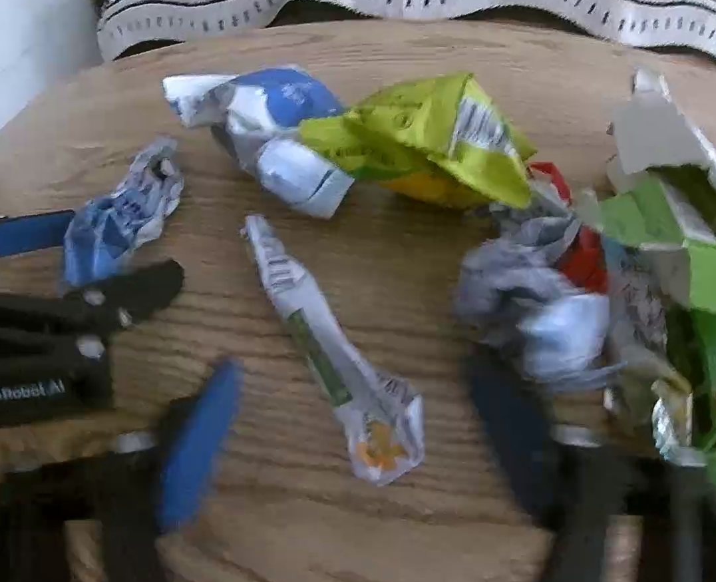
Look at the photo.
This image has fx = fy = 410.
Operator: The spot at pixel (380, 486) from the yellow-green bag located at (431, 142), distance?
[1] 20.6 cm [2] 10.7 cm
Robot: 2
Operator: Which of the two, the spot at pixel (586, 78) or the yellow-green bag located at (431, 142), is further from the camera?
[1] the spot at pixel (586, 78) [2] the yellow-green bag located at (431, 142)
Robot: 1
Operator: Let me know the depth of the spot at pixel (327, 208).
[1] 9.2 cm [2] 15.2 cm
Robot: 2
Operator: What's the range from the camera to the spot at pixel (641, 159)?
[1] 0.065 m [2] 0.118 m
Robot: 2
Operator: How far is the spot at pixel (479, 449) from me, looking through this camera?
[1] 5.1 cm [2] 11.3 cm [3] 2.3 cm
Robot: 2
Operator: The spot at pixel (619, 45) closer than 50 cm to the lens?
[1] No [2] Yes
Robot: 2
